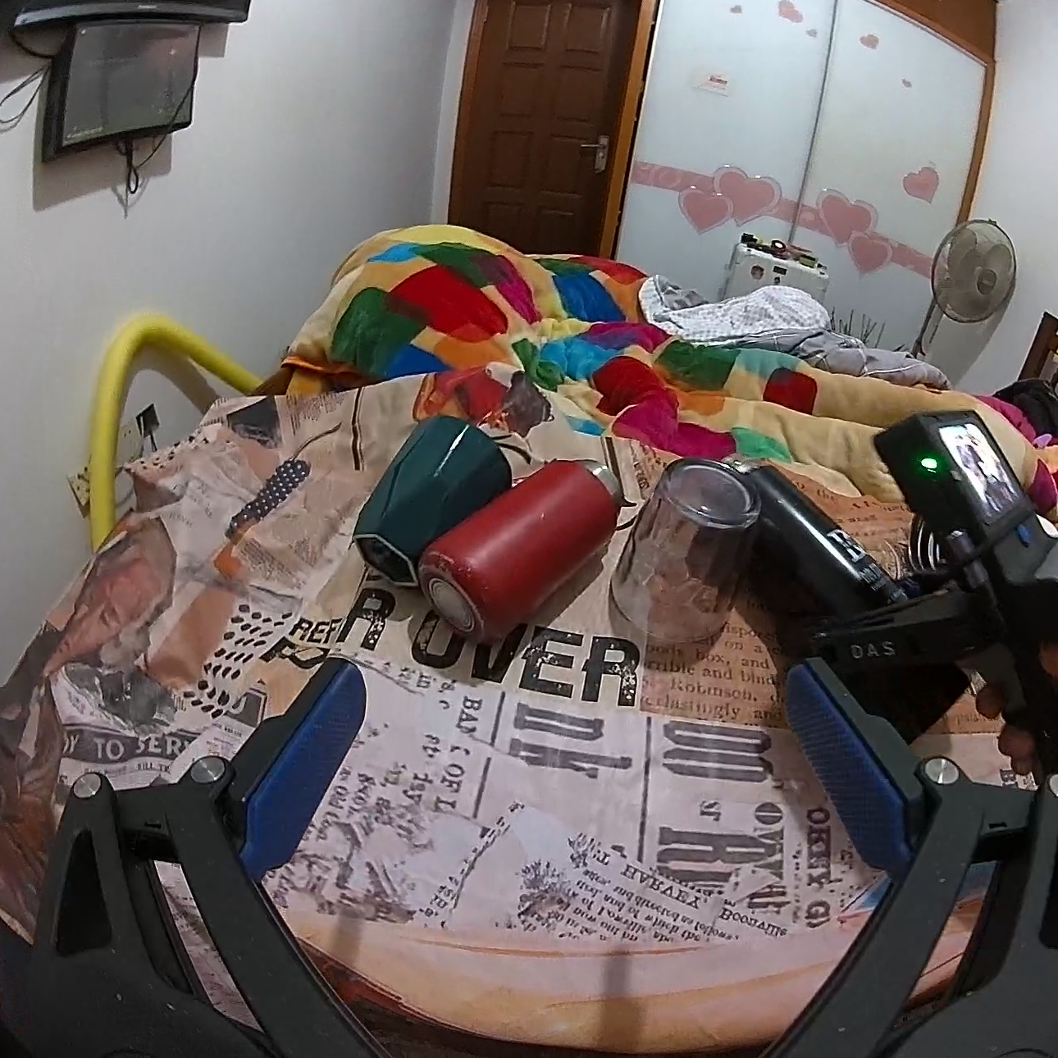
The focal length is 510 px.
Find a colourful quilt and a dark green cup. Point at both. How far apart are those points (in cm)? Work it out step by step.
Colourful quilt: at (575, 320), depth ≈ 87.3 cm
Dark green cup: at (431, 500), depth ≈ 26.3 cm
Offset in the image plane ≈ 36.4 cm
Depth offset = 87.3 - 26.3 = 61.0 cm
Distance = √(offset in the image plane² + depth offset²) = √(36.4² + 61.0²) = 71.0 cm
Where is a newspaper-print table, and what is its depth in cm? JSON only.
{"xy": [575, 779], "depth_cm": 21.3}
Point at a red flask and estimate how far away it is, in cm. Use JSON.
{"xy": [517, 549], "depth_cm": 25.3}
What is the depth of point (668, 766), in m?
0.221
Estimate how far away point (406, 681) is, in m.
0.241
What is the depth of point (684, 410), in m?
0.675
